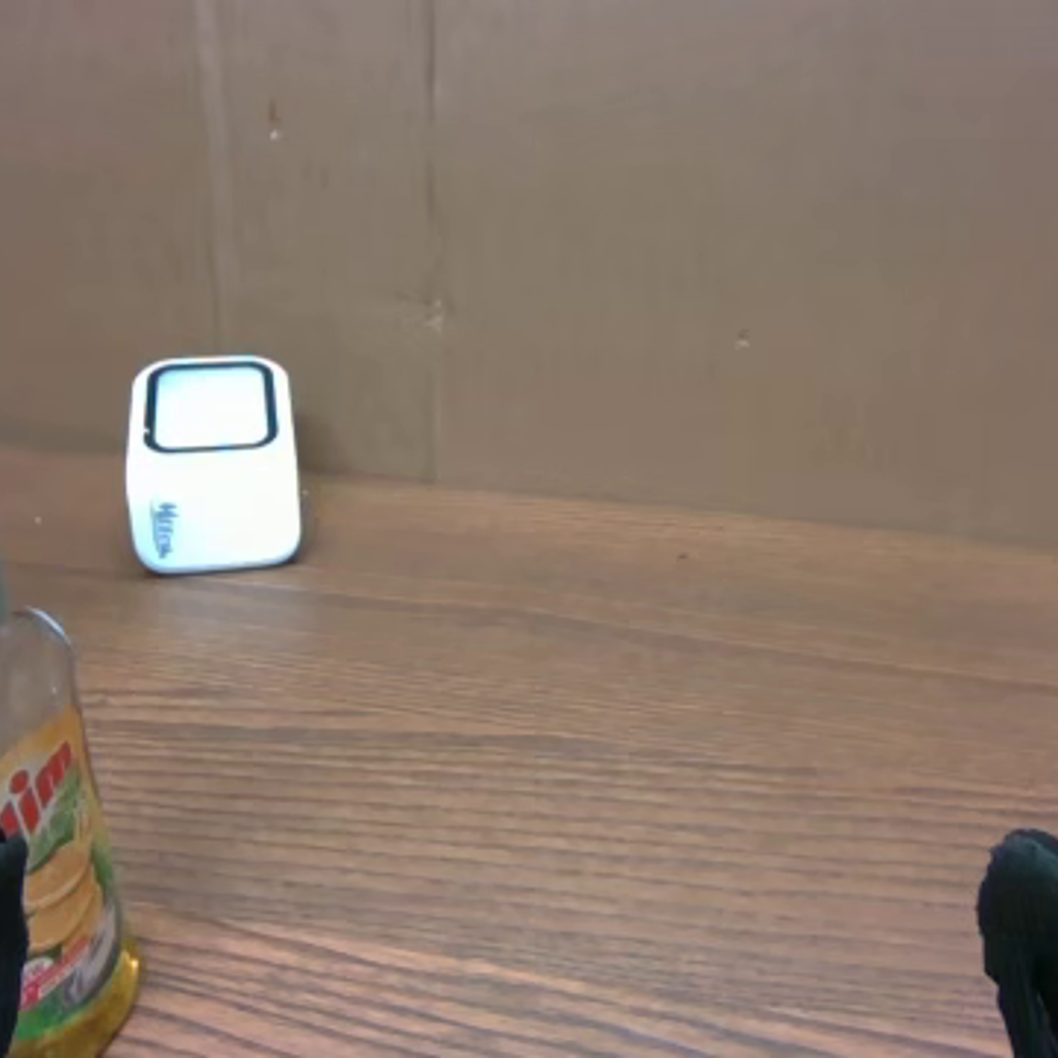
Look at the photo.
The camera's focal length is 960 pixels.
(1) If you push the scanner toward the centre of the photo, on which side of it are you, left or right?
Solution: left
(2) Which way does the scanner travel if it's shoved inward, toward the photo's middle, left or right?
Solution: right
